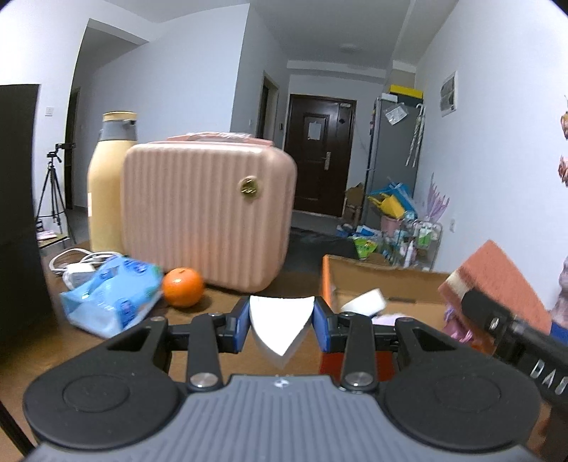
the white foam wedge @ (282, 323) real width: 1 inch.
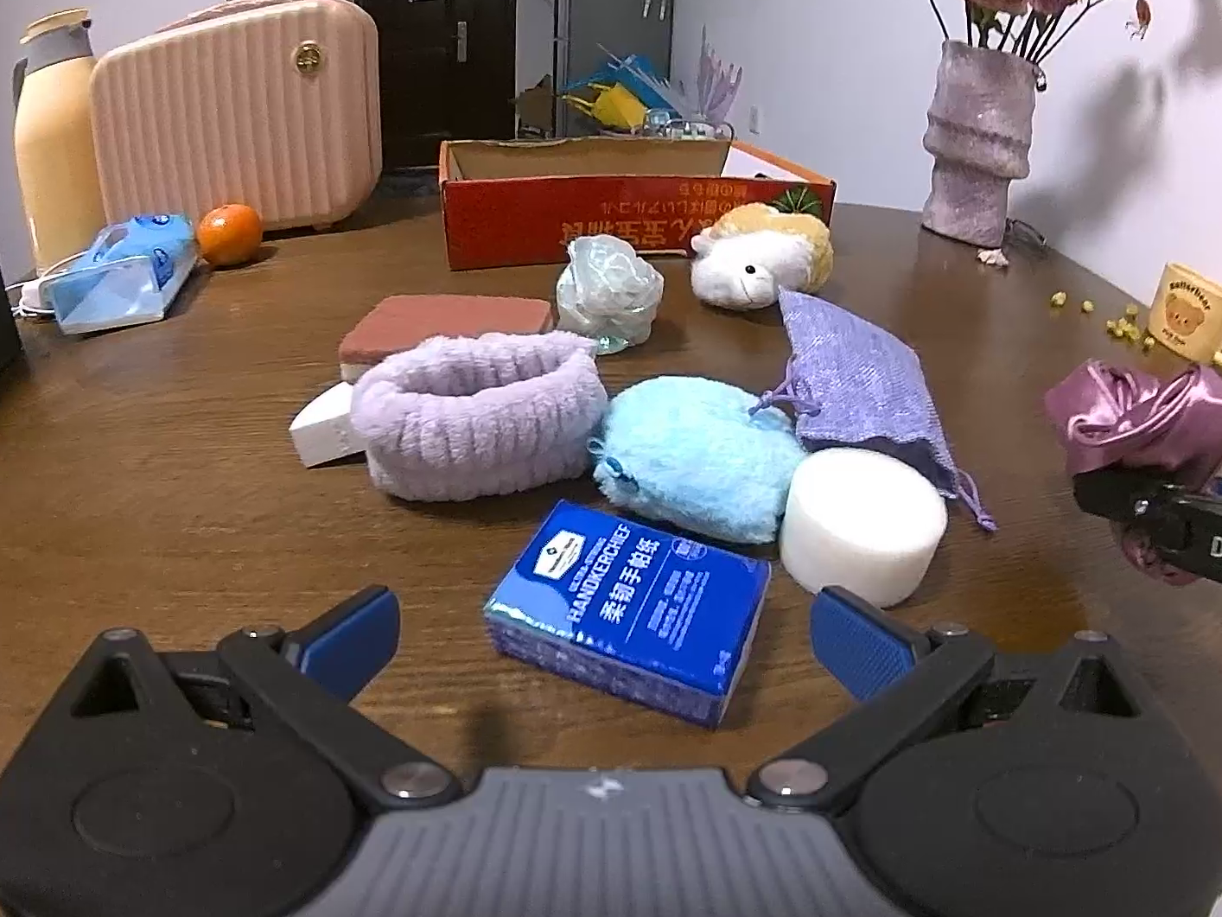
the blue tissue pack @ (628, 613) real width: 3 inches.
